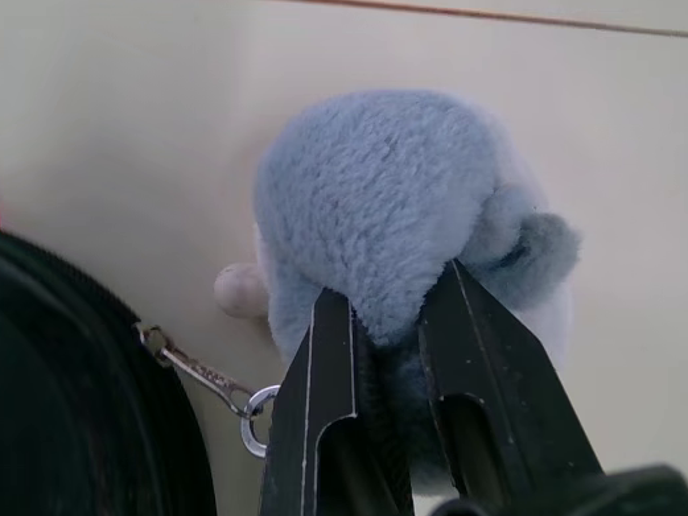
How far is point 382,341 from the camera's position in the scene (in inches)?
3.03

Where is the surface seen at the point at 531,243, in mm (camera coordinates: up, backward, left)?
(2, -89, -32)

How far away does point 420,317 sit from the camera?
2.85 inches

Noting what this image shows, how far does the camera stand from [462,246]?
82 millimetres

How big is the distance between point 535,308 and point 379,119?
4.3 centimetres

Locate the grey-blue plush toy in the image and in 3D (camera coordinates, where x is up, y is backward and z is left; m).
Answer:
(402, 202), at (0.008, -0.078, -0.009)

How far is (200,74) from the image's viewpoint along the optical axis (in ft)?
0.497

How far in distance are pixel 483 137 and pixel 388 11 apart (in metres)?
0.113

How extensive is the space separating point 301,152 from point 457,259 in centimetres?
3.1

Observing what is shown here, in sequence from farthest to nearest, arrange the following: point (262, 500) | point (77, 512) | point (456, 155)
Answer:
point (77, 512)
point (456, 155)
point (262, 500)

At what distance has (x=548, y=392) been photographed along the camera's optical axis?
63 millimetres

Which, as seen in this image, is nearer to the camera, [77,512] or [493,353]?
[493,353]

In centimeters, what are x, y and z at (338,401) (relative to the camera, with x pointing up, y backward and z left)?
(-1.8, -6.6, 0.1)

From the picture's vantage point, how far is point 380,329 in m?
0.077

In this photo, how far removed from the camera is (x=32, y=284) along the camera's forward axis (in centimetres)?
11.6

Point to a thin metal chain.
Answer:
(204, 378)

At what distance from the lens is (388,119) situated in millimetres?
84

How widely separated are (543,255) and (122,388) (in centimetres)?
9.4

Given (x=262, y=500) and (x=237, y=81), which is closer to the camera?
(x=262, y=500)
